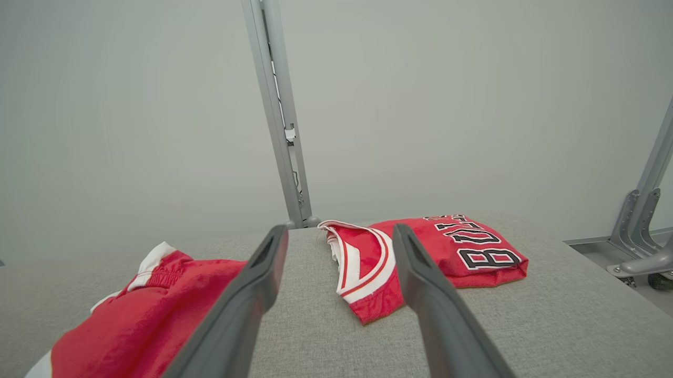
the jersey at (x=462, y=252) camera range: 0.29 m.
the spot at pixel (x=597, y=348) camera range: 0.20 m.
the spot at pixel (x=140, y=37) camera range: 0.55 m.
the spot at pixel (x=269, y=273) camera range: 0.08 m.
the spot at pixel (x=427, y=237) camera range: 0.31 m.
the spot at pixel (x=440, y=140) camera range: 0.66 m.
